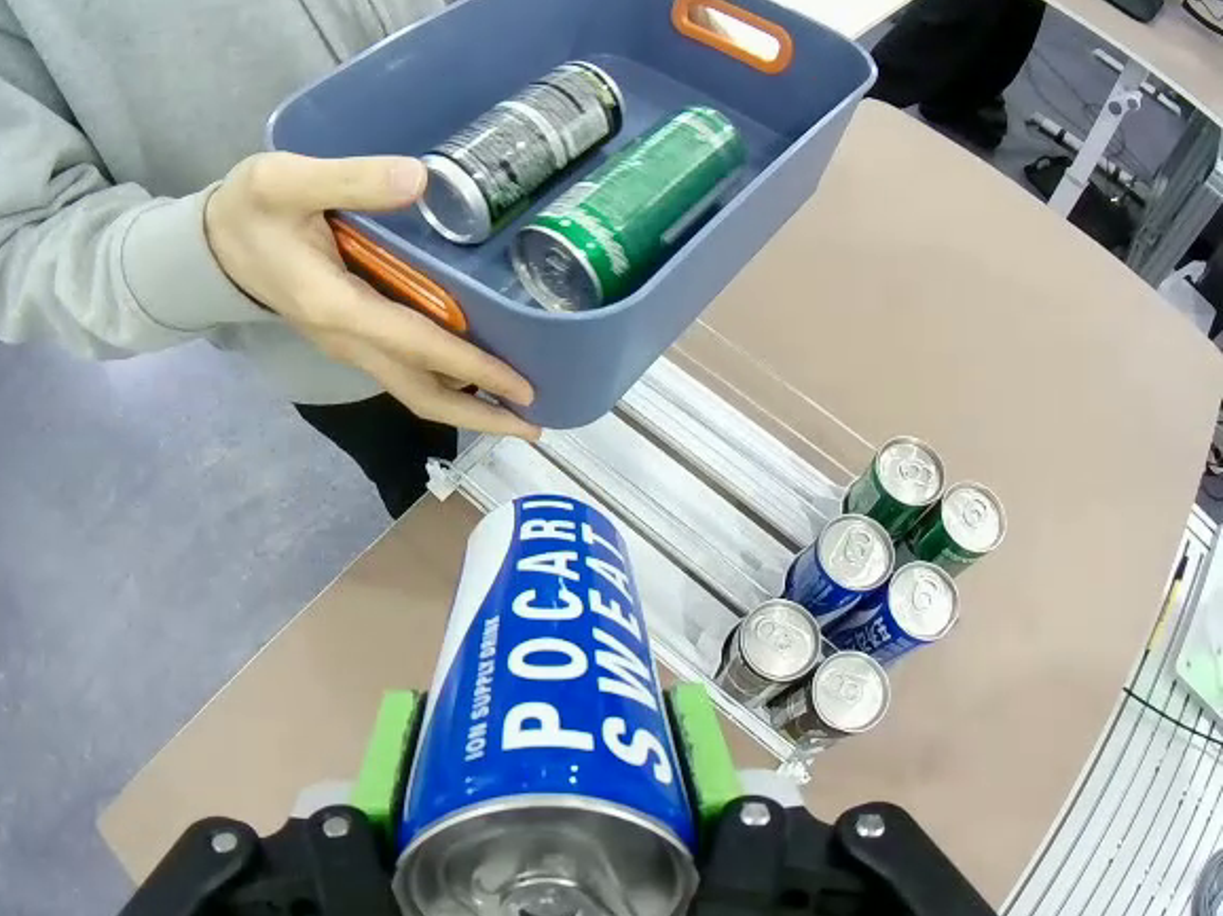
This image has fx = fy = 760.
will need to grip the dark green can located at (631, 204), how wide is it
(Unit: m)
0.048 meters

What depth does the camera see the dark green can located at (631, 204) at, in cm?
32.0 centimeters

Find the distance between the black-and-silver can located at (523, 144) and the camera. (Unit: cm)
34.4 centimeters

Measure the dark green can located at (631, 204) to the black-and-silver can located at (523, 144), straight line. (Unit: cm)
6.8 centimeters

